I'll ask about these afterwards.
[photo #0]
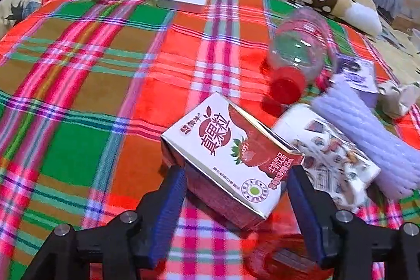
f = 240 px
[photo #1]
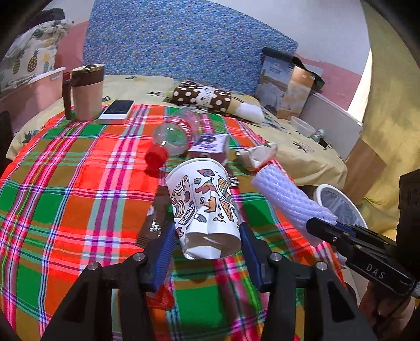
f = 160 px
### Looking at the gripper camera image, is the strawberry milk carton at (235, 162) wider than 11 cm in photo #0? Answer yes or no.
No.

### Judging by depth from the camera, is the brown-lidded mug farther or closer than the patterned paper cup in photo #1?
Farther.

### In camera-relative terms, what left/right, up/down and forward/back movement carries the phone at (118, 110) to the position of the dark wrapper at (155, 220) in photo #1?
Right: 16.6 cm / down: 22.1 cm / back: 16.3 cm.

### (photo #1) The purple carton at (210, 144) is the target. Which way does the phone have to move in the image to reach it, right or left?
Right.

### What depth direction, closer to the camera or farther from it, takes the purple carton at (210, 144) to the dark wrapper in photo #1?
Closer.

